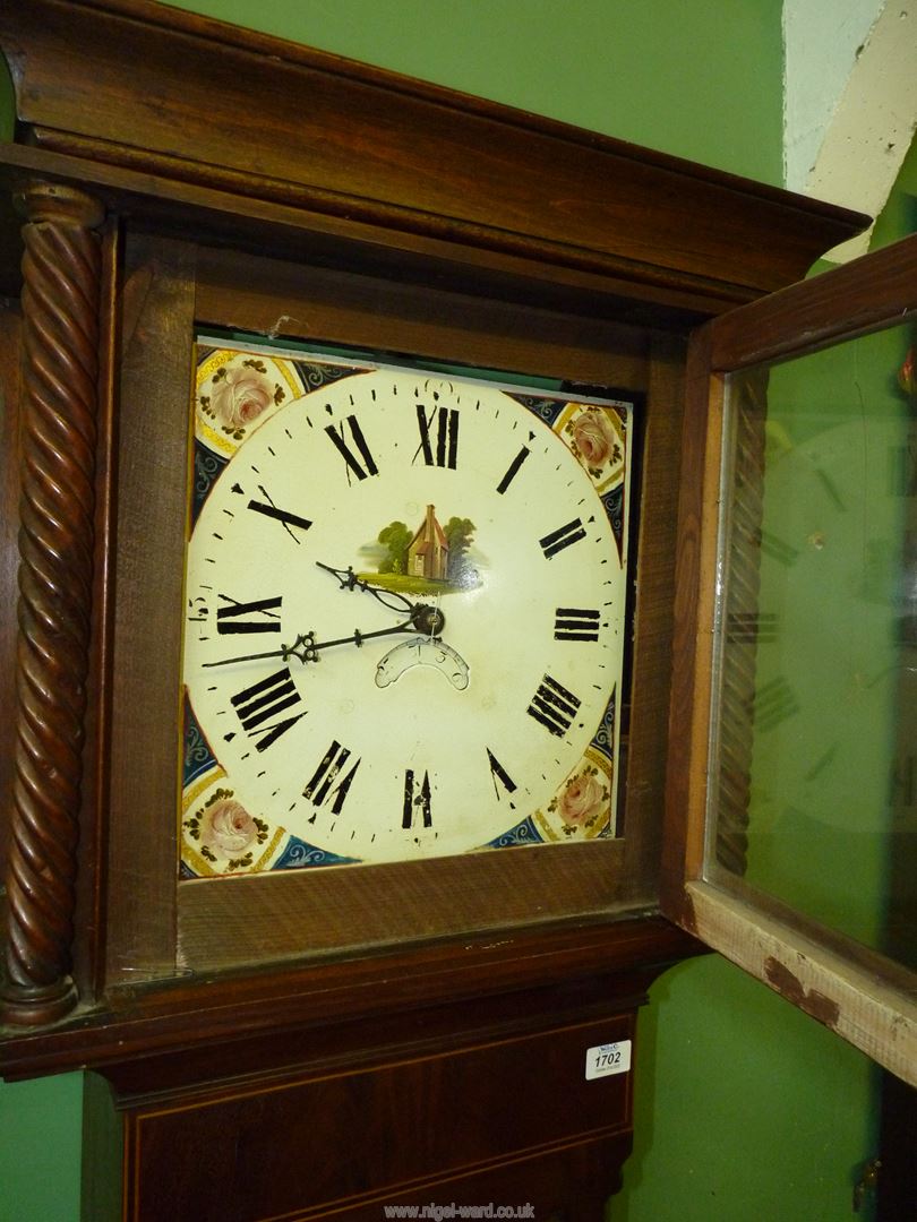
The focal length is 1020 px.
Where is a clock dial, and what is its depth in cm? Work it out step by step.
Location: (399, 614)
Edge pixels: (380, 860), (413, 372)
Size in the image = √((413 - 380)² + (860 - 372)²) = 489 px
Physical size ≈ 31.0 cm
Depth = focal length · physical size / size in the image = 1020 · 31.0 / 489 = 64.7 cm
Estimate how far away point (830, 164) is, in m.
0.843
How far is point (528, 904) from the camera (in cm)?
68.6
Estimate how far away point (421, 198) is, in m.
0.581
